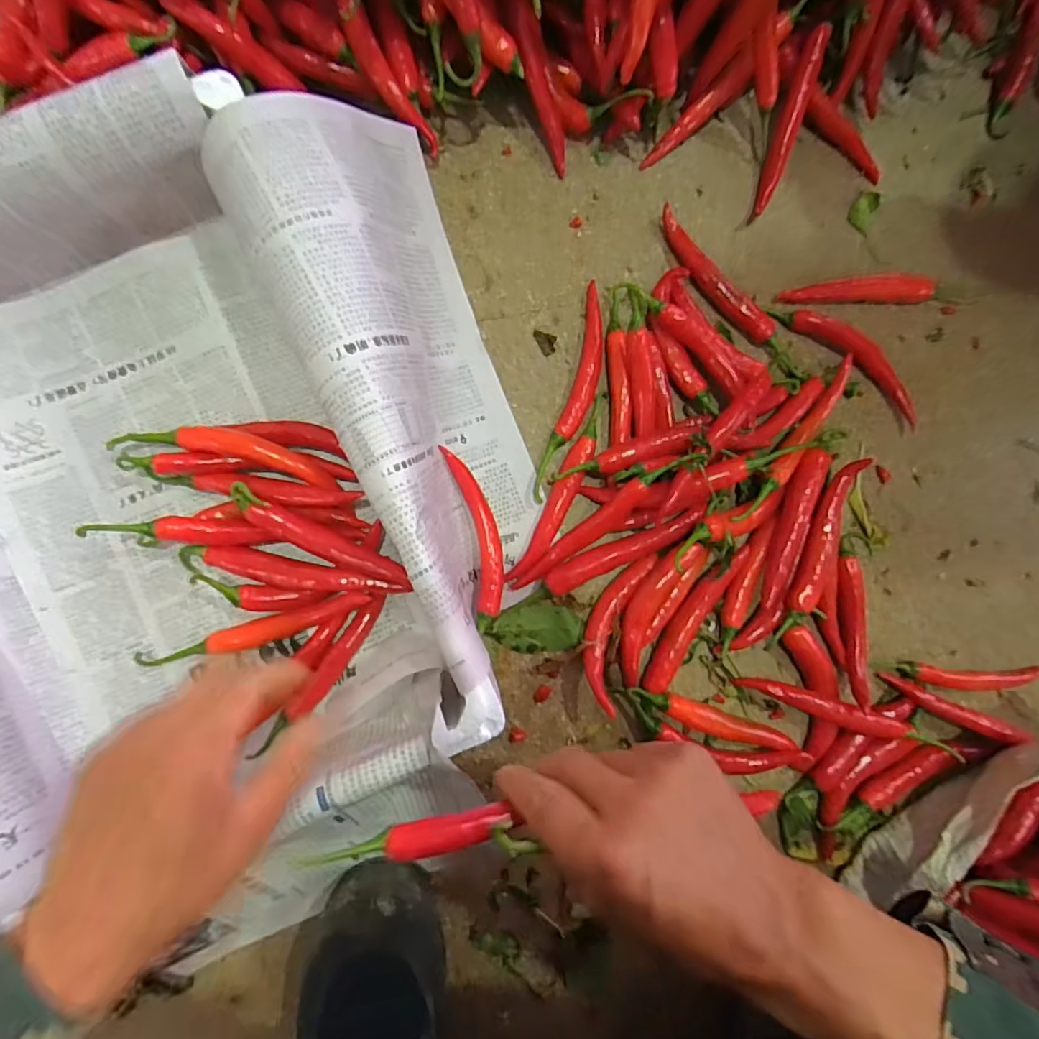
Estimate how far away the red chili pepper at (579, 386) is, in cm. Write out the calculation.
Edges: (596, 285), (537, 500)
Real span ~ 18.8 cm
Span in the image = sqrt((596 - 537)**2 + (500 - 285)**2) = 223 px
Focal length ~ 560 px
Depth = focal length * real span / span in the image = 560 * 18.8 / 223 = 47.2 cm
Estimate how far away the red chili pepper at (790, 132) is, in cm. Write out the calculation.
Edges: (824, 22), (753, 220)
Real span ~ 18.4 cm
Span in the image = sqrt((824 - 753)**2 + (220 - 22)**2) = 210 px
Depth = focal length * real span / span in the image = 560 * 18.4 / 210 = 49.1 cm
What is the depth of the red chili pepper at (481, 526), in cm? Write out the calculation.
Edges: (455, 455), (493, 617)
Real span ~ 13.5 cm
Span in the image = sqrt((493 - 455)**2 + (617 - 455)**2) = 166 px
Depth = focal length * real span / span in the image = 560 * 13.5 / 166 = 45.5 cm
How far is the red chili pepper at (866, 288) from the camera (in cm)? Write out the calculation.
Edges: (782, 291), (935, 290)
Real span ~ 13.5 cm
Span in the image = sqrt((935 - 782)**2 + (291 - 290)**2) = 153 px
Depth = focal length * real span / span in the image = 560 * 13.5 / 153 = 49.4 cm
